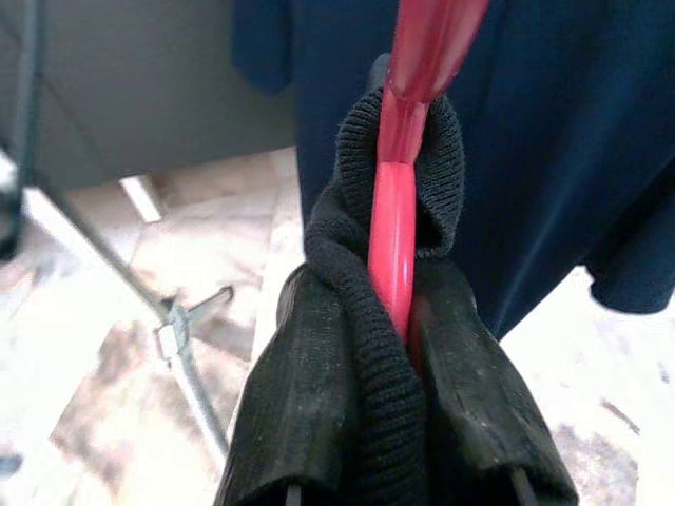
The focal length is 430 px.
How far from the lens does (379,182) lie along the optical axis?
3.18 inches

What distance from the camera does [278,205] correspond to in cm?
91.5

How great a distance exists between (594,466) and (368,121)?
2.344 feet

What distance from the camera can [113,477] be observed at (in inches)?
25.22

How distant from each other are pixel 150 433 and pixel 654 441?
2.503ft

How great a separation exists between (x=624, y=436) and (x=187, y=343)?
0.638 meters

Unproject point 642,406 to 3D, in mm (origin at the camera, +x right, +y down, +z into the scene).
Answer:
(459, 237, 645)

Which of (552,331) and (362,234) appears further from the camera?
(552,331)

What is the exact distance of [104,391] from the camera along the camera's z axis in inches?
28.35

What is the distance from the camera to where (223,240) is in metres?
0.877

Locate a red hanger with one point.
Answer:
(401,200)

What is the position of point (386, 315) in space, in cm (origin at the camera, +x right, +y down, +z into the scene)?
(0.7, 1.0, 6.4)

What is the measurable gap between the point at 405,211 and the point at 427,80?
2.3cm

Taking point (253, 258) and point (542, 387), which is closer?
point (542, 387)

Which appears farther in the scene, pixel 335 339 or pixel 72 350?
pixel 72 350

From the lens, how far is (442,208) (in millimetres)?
85

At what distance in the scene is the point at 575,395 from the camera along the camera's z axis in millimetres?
658

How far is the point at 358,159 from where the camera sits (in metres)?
0.085
